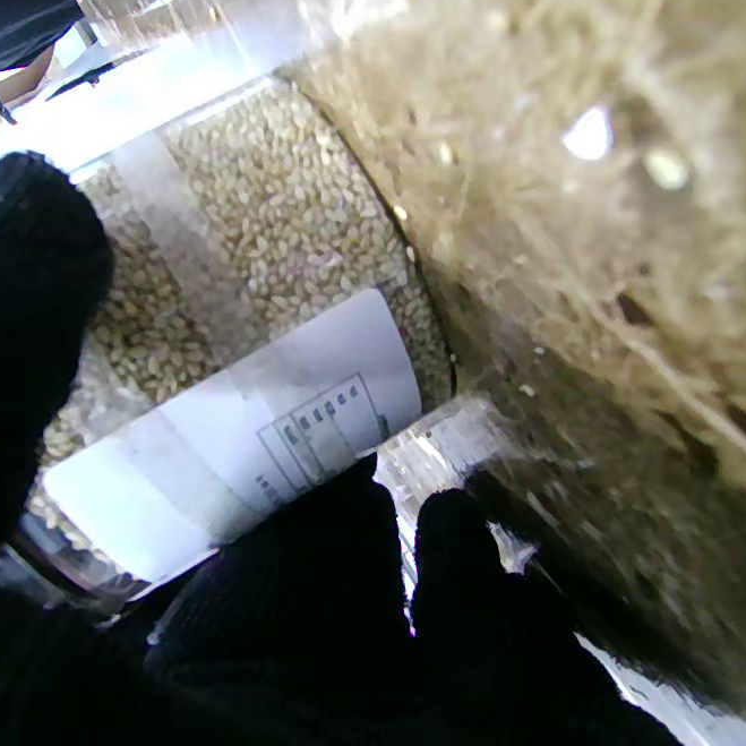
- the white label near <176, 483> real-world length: 6 centimetres
